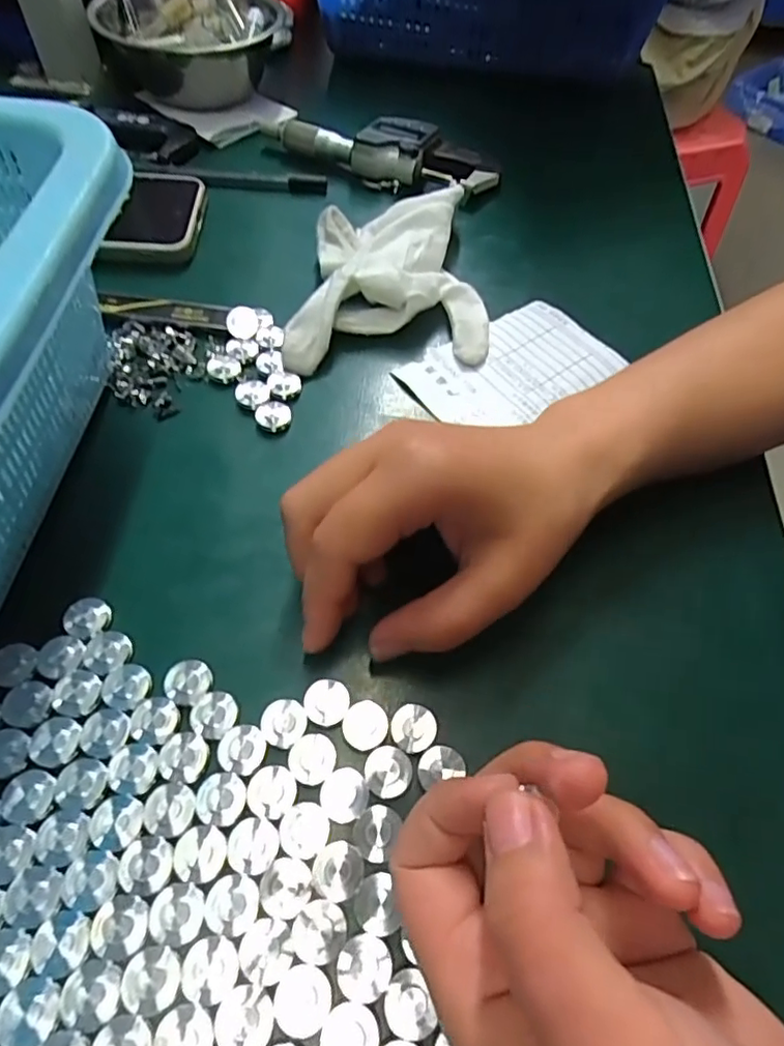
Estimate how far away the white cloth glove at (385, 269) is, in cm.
31.3
